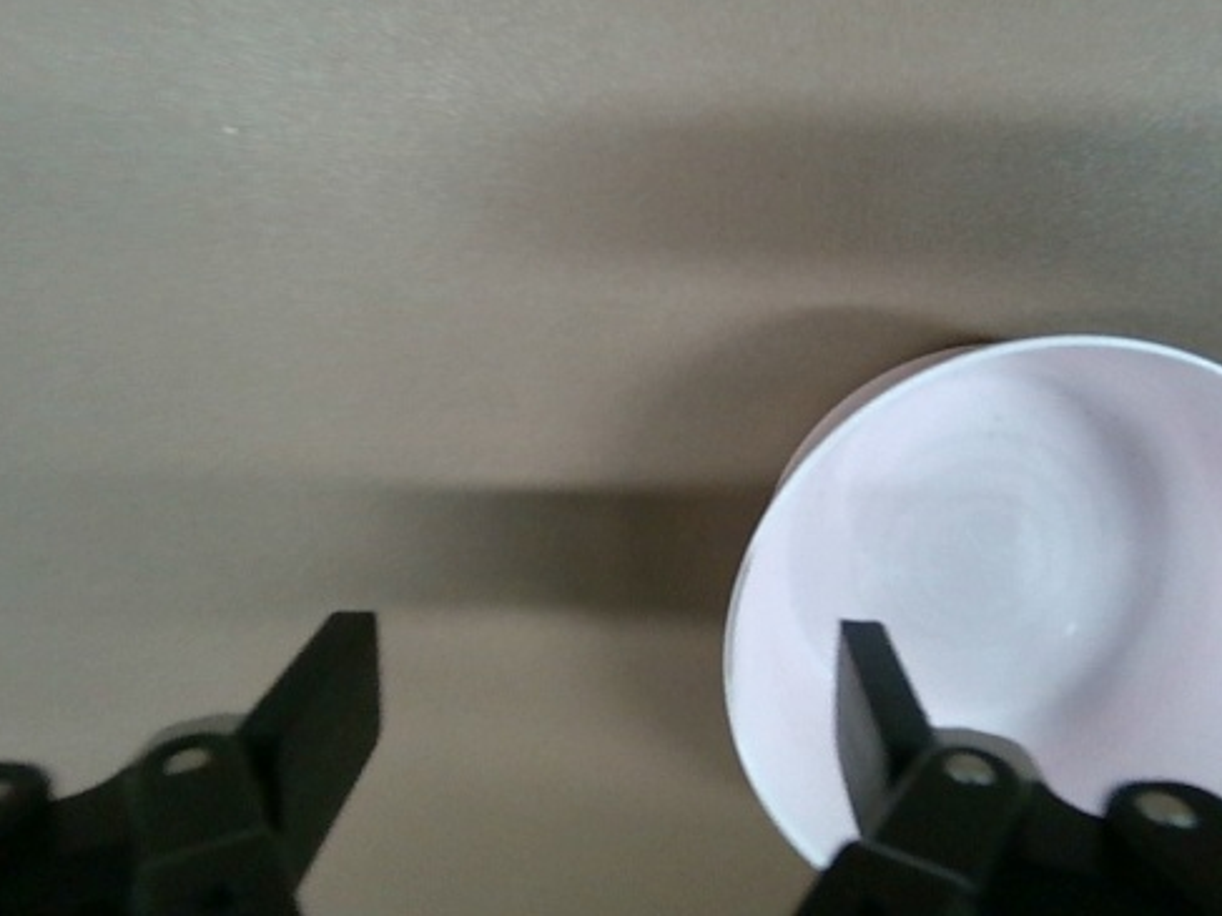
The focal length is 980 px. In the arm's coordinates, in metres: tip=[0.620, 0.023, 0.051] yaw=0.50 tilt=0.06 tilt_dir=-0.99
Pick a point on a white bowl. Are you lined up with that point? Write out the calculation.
White bowl: at (1120, 565)
Going straight down, the gripper lands at: (622, 547)
Offset right in the picture ≈ 0.114 m
Offset up in the picture ≈ -0.003 m
Picture right, in the arm's axes = (cos(yaw), sin(yaw)) = (cos(0.50), sin(0.50)) = (0.878, 0.479)
Picture up, in the arm's axes = (-sin(yaw), cos(yaw)) = (-0.479, 0.878)
Move = offset right * picture right + offset up * picture up = 0.114 * (0.878, 0.479) + (-0.003) * (-0.479, 0.878) = (0.102, 0.052) m
Target = tip + move = (0.620, 0.023) + (0.102, 0.052) = (0.722, 0.075) m
Distance to move = sqrt(0.102^2 + 0.052^2) = 0.114 m
Lined up (within 0.02 m)? 0.114 >= 0.02, so no
